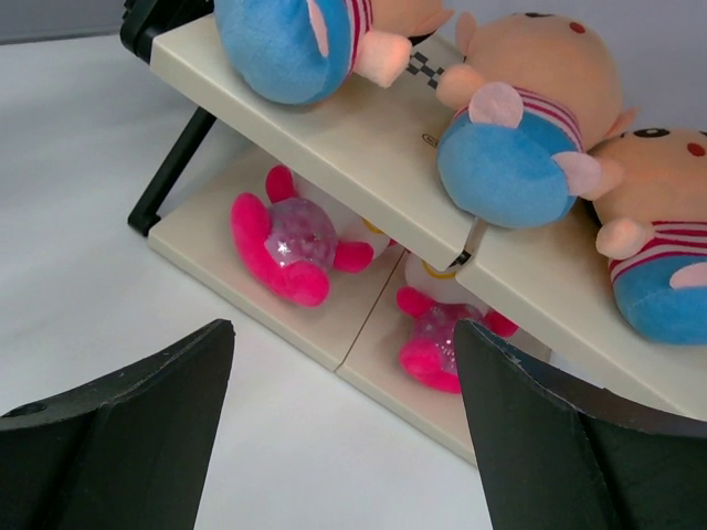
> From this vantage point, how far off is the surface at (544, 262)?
The surface at (544, 262) lies at roughly 295 mm from the camera.
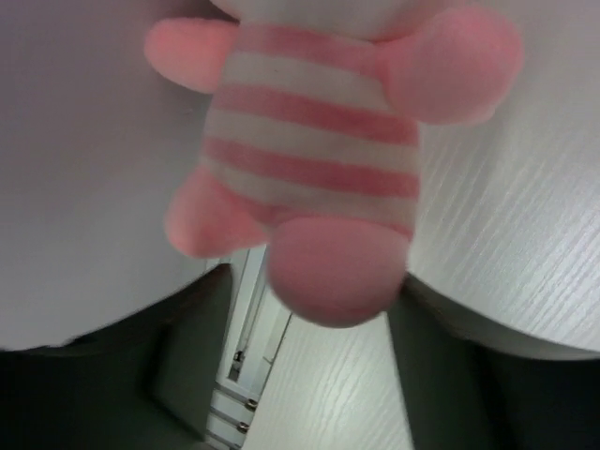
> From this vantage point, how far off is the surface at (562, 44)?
The surface at (562, 44) lies at roughly 129 mm from the camera.
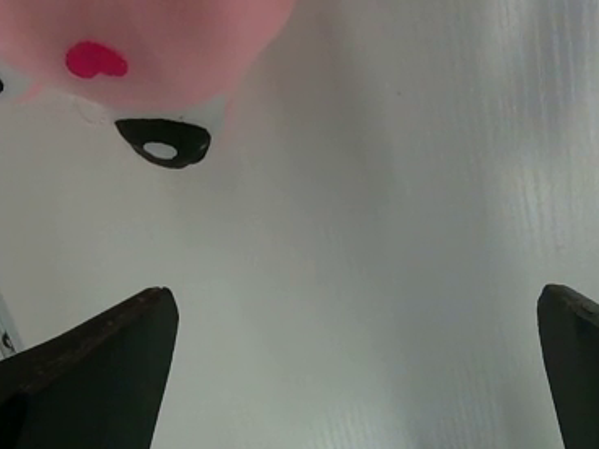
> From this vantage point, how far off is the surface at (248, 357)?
The surface at (248, 357) lies at roughly 270 mm from the camera.
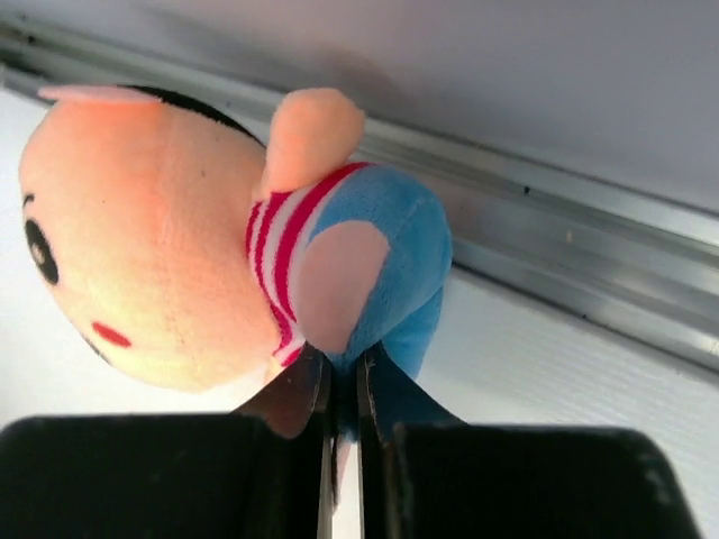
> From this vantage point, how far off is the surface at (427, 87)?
The surface at (427, 87) lies at roughly 179 mm from the camera.
